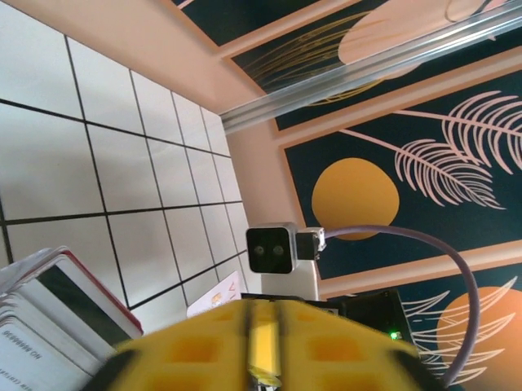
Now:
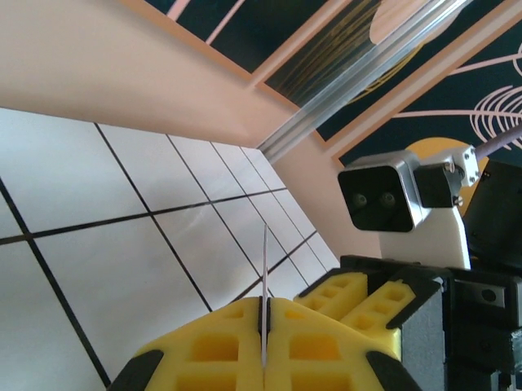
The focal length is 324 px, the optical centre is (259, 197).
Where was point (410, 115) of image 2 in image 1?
[353, 134]
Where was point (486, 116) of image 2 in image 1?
[408, 157]
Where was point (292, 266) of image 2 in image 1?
[199, 214]
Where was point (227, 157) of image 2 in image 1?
[182, 110]
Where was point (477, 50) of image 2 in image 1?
[421, 101]
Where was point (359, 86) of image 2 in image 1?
[321, 94]
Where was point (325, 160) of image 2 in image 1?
[273, 147]
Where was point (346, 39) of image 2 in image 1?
[314, 49]
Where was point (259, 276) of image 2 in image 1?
[162, 206]
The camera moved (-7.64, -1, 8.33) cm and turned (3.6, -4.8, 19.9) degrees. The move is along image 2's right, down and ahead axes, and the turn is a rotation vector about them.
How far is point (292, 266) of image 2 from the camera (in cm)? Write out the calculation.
Match in image 1: (199, 214)
Lens distortion: small
With the camera's turn undone = (199, 214) rotated by (-3.6, 4.8, -19.9) degrees = (239, 249)
Shift in x = 239 - 292 = -53 px
Pixels from centre = 239 - 259 = -20 px
Depth = (focal length · move right - pixels from centre · move ahead) / shift = (324 · (-7.64) - (-20) · 8.33) / (-53) = (-2475.36 - (-166.6)) / (-53) = -2308.76 / (-53) = 43.6 cm
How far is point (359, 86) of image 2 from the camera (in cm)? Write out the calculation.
Match in image 1: (321, 94)
Lens distortion: small
With the camera's turn undone = (321, 94) rotated by (-3.6, 4.8, -19.9) degrees = (312, 95)
Shift in x = 312 - 359 = -47 px
Pixels from centre = 312 - 259 = 53 px
Depth = (focal length · move right - pixels from centre · move ahead) / shift = (324 · (-7.64) - 53 · 8.33) / (-47) = (-2475.36 - 441.49) / (-47) = -2916.85 / (-47) = 62.1 cm
